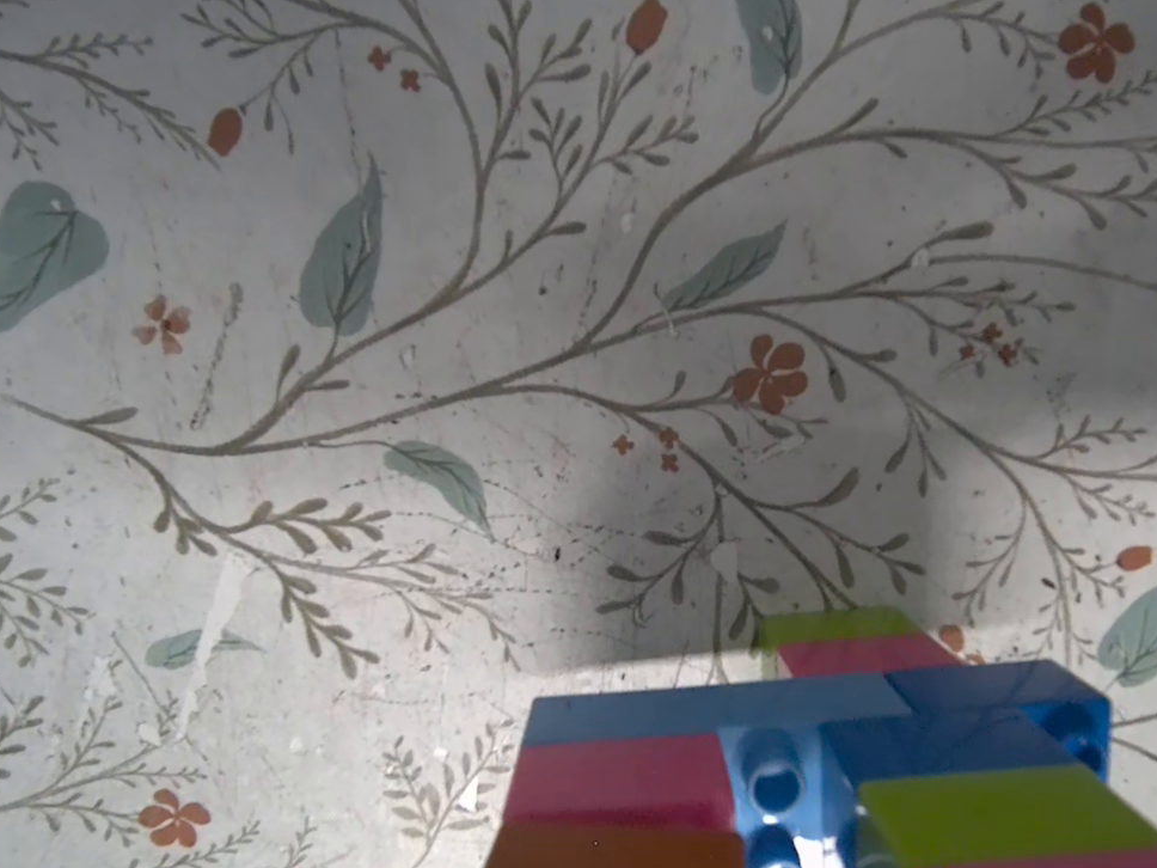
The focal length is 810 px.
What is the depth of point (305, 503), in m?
0.172
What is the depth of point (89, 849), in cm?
18.3
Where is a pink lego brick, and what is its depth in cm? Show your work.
Pixel: (641, 780)
Edge pixels: (514, 771), (731, 783)
Span in pixels = √((731 − 514)² + (783 − 771)²) = 217 px
True span ≈ 3.2 cm
Distance from the camera = focal length × true span ÷ span in pixels = 810 × 3.2 ÷ 217 = 11.9 cm
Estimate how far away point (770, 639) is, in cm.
17.4
